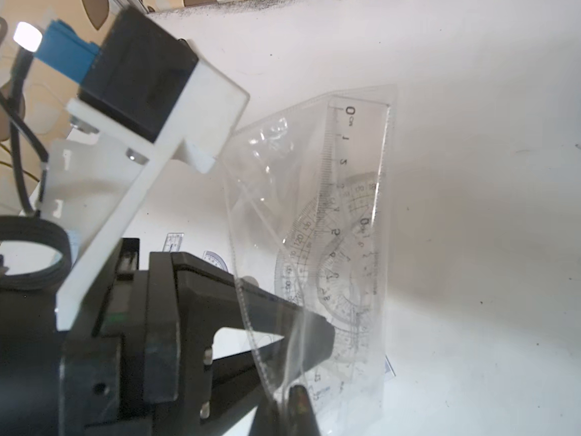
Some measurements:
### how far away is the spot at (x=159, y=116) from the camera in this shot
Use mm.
120 millimeters.

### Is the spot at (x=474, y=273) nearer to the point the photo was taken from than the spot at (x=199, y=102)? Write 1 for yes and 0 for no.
0

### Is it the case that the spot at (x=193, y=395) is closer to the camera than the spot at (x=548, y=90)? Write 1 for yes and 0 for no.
1

